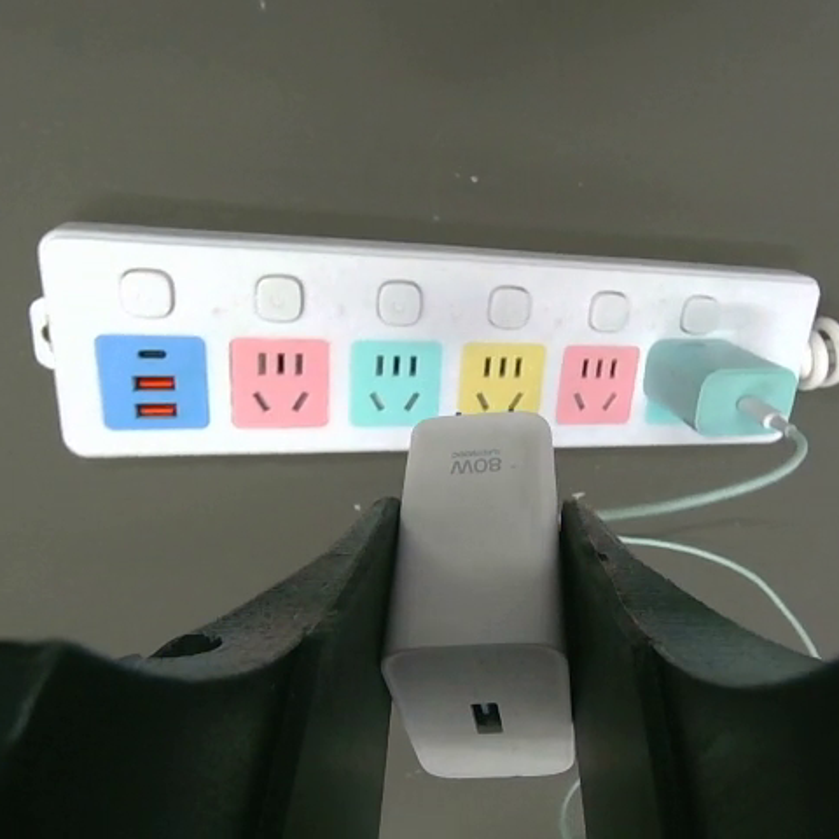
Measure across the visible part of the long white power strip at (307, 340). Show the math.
Actual span: about 30.9 cm
Edge pixels: (34, 340), (806, 340)
Span in pixels = 806 - 34 = 772 px
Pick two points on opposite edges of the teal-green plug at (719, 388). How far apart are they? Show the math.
Actual span: about 5.8 cm
Edge pixels: (645, 388), (796, 388)
Span in pixels = 796 - 645 = 151 px
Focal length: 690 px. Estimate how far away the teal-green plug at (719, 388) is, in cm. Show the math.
Distance = focal length * actual span / span in pixels = 690 * 5.8 / 151 = 26.5 cm
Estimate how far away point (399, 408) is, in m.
0.26
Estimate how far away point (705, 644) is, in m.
0.08
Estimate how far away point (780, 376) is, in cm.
25.6
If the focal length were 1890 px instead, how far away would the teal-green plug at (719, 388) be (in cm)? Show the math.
Distance = focal length * actual span / span in pixels = 1890 * 5.8 / 151 = 72.6 cm
